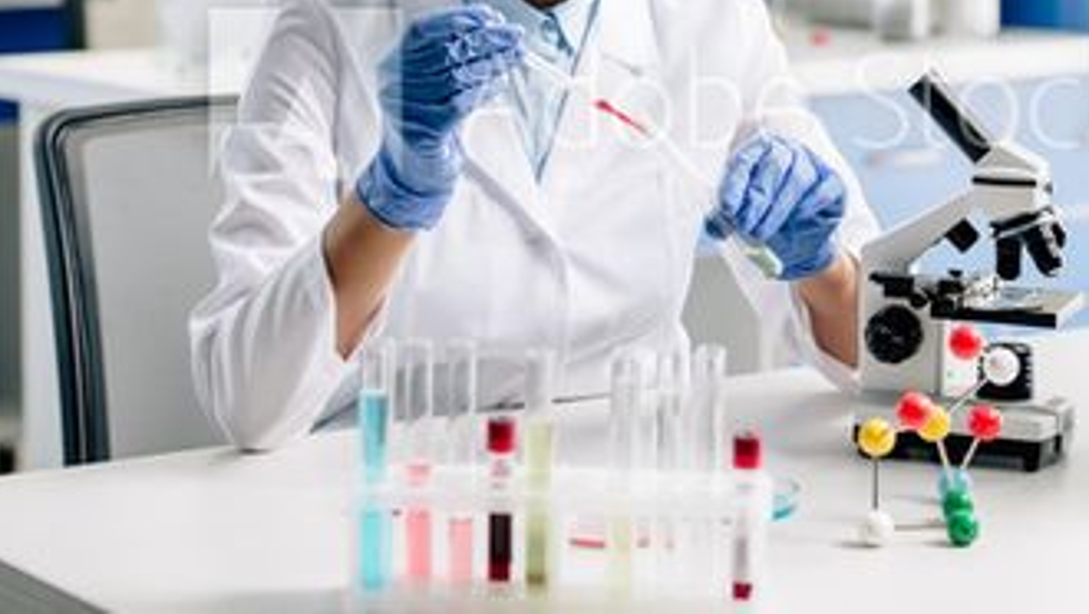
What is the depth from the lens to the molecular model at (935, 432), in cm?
181.0
